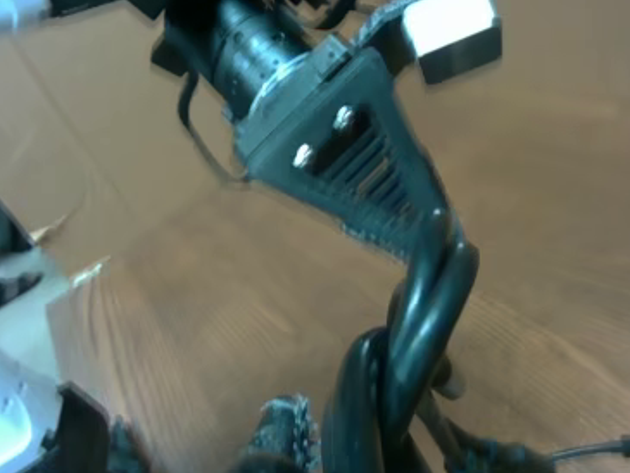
Q1. Let me check the distance from the spot at 12,90 to the spot at 335,297. Use cm. Roughly is fine.
A1. Roughly 57 cm

Q2. Measure the straight-line distance from the spot at 401,7 to the spot at 290,30. Use cm. Roughly is fine.
A2. Roughly 6 cm

Q3. Tell me: the spot at 290,30 or the spot at 335,297, which is nearer the camera?
A3. The spot at 290,30

